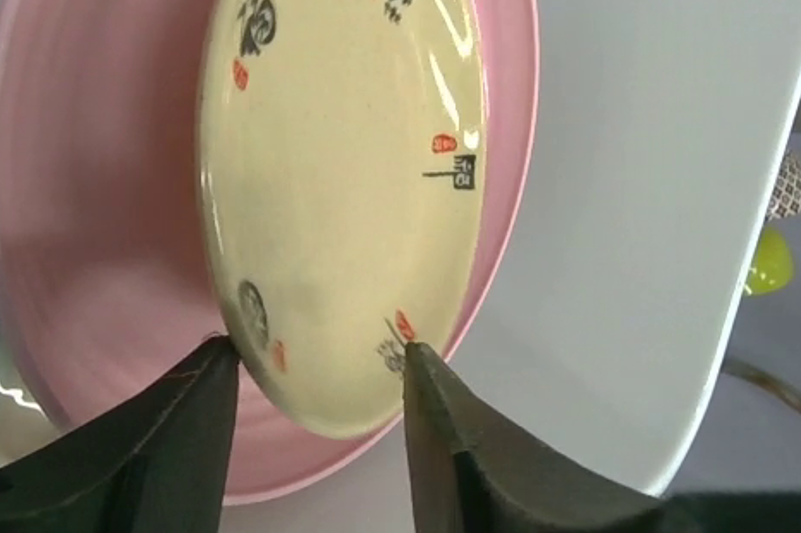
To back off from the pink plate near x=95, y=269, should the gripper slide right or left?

Right.

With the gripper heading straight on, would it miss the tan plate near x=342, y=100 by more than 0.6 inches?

Yes.

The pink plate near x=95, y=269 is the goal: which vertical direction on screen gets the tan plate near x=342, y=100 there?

Down.

